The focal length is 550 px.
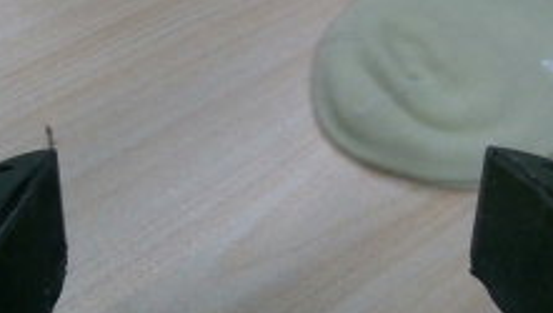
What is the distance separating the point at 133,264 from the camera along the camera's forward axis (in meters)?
0.132

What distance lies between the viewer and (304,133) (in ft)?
0.516

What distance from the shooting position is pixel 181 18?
173mm

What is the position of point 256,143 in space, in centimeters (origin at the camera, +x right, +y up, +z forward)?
(-0.6, 0.4, 15.4)

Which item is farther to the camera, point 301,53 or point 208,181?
point 301,53

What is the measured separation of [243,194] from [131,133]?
3.6cm

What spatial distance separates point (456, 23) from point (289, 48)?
0.059m

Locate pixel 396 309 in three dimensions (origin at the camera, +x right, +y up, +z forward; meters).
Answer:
(0.029, -0.037, 0.136)

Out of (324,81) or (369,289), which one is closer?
(369,289)

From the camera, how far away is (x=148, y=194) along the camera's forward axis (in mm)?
142

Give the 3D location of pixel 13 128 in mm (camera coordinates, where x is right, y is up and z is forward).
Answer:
(-74, 8, 146)

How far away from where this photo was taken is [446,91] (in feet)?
0.562

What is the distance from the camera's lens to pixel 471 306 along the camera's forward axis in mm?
139

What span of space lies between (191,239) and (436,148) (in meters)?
0.075

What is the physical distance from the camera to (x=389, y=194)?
0.496 ft

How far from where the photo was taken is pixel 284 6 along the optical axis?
0.593ft

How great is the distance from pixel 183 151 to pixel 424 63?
0.082 meters

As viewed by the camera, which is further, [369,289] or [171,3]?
[171,3]

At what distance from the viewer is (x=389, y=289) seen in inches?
5.44

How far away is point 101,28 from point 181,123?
1.73 inches

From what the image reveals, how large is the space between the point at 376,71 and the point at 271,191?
54 mm
